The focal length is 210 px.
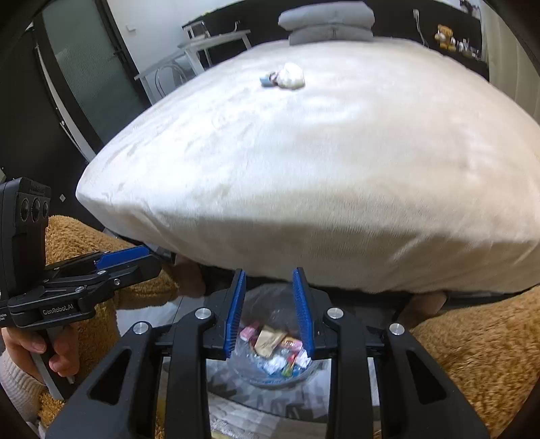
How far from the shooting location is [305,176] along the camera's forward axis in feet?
0.655

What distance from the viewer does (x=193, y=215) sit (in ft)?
0.815

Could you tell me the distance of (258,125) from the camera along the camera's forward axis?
0.841 feet

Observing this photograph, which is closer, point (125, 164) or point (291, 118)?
point (291, 118)

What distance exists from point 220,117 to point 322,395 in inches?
26.52

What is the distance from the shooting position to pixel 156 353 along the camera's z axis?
0.061m

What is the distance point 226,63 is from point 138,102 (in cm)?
85.6

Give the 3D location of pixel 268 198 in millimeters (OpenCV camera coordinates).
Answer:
(1, -26, 209)

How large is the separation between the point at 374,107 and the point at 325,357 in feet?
0.928

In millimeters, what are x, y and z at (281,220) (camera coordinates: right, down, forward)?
(14, -3, 206)

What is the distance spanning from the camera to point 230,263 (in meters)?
0.318

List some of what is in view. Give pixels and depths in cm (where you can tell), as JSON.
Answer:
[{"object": "clear bag", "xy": [249, 307]}, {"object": "white desk", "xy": [202, 44]}, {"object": "cream bed", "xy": [321, 162], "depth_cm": 19.9}, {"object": "crumpled white paper", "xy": [291, 76], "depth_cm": 32.2}, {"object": "small blue wrapper", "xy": [266, 79], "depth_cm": 36.7}]

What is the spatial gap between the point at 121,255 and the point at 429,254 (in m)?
0.315

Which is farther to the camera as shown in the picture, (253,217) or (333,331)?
(253,217)

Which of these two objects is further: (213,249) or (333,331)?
(213,249)

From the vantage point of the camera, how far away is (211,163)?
0.836 ft

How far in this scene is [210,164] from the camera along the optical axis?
0.833 ft

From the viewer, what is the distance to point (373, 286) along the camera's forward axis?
0.813ft
